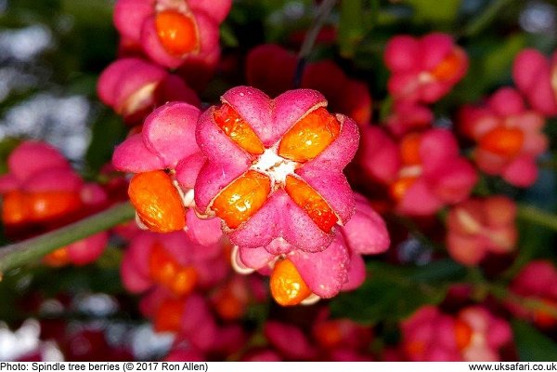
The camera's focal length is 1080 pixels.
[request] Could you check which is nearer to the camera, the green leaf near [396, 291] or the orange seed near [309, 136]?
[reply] The orange seed is in front.
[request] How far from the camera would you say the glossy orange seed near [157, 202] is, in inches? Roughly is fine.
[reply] About 4 inches from the camera.
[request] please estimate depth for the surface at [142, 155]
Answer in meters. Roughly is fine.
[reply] I'd estimate 0.11 meters.
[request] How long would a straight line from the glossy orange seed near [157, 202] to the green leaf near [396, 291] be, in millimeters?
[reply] I get 63 millimeters.
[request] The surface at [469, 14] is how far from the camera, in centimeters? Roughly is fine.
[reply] Roughly 19 centimeters from the viewpoint.
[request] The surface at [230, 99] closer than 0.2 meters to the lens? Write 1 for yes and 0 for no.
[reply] 1
